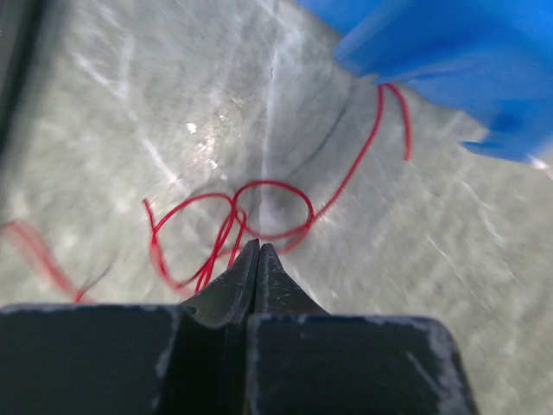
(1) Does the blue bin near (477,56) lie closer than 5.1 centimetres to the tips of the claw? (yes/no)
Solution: No
